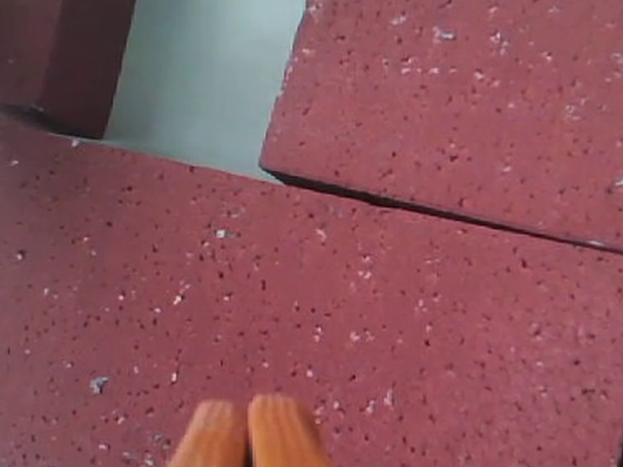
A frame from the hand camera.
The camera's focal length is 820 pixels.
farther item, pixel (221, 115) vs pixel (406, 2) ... Pixel (221, 115)
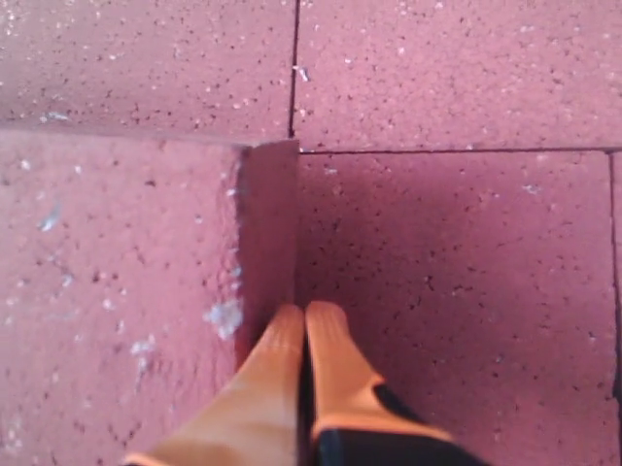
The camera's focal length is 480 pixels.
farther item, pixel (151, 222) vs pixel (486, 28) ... Pixel (486, 28)
